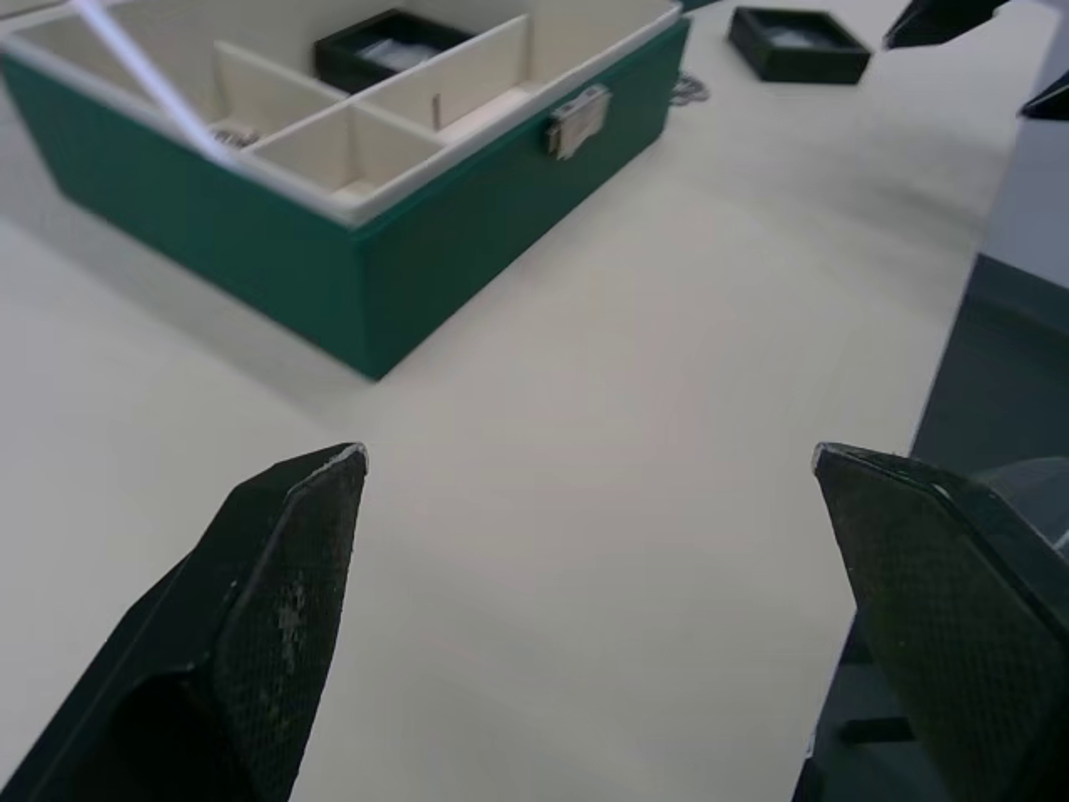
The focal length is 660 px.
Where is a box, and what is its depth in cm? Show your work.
Location: (789, 45)
Opposite edges: (731, 42), (867, 50)
Size in pixels = √((867 − 731)² + (50 − 42)²) = 136 px
Physical size ≈ 8.4 cm
Depth = focal length × physical size ÷ size in pixels = 660 × 8.4 ÷ 136 = 40.8 cm
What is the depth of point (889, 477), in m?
0.083
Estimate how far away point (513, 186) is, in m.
0.242
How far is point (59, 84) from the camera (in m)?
0.219
